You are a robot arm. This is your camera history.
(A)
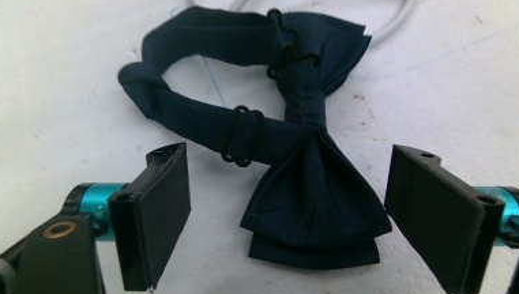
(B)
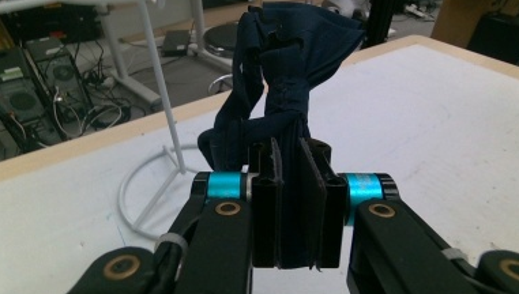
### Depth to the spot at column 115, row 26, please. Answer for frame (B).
63.7 inches

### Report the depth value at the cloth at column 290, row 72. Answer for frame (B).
3.9 inches

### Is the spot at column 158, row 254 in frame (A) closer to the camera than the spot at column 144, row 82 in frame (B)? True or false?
true

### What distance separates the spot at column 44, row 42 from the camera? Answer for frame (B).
57.1 inches

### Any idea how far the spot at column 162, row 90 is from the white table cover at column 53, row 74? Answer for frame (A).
3.3 inches

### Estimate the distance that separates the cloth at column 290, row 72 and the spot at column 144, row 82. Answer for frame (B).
76.3 inches

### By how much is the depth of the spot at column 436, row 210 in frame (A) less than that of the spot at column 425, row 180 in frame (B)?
10.1 inches

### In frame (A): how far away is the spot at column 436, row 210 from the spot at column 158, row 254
2.8 inches

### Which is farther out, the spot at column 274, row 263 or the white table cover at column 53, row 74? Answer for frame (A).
the white table cover at column 53, row 74

